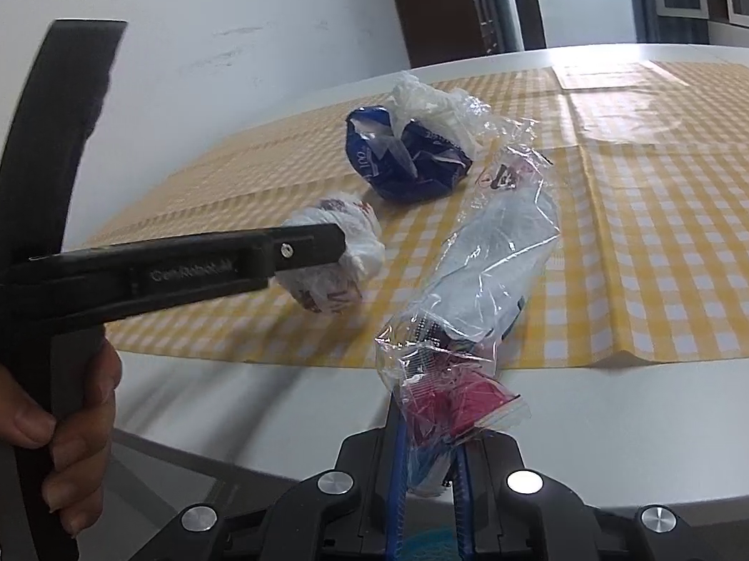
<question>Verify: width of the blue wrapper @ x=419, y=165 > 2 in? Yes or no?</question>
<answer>Yes</answer>
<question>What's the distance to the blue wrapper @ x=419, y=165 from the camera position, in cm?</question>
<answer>34.3</answer>
